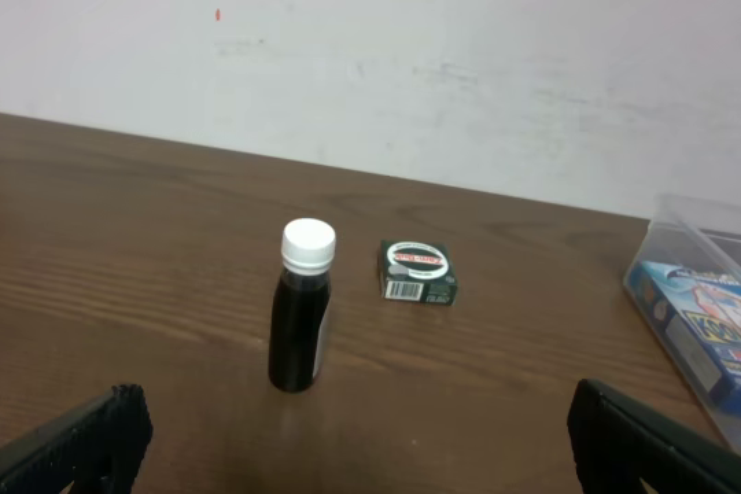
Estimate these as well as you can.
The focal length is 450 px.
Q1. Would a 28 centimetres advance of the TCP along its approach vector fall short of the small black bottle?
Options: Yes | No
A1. No

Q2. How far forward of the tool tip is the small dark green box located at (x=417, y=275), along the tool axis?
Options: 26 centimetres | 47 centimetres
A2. 26 centimetres

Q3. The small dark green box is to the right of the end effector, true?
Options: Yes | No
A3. Yes

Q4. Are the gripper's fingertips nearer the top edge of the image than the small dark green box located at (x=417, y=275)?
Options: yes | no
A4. no

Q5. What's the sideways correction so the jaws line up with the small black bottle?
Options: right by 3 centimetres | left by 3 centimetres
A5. left by 3 centimetres

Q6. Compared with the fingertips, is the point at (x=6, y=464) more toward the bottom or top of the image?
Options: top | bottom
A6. bottom

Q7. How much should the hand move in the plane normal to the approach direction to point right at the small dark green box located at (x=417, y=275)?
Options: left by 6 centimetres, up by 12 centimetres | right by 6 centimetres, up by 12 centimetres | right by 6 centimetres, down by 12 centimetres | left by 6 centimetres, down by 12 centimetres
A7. right by 6 centimetres, down by 12 centimetres

